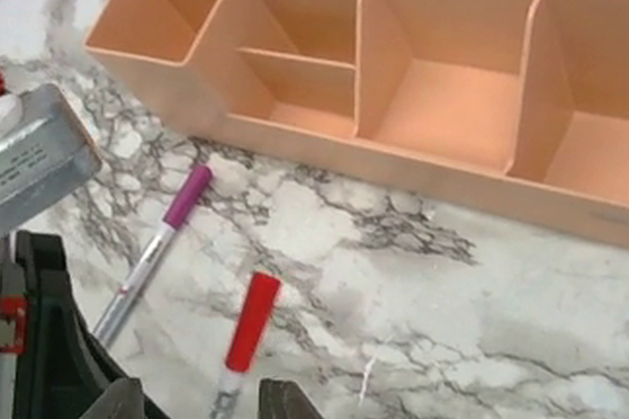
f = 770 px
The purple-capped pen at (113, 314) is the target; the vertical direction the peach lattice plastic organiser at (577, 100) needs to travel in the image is down.
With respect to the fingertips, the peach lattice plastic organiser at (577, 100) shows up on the right side of the frame.
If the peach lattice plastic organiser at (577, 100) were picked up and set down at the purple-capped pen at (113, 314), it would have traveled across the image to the left.
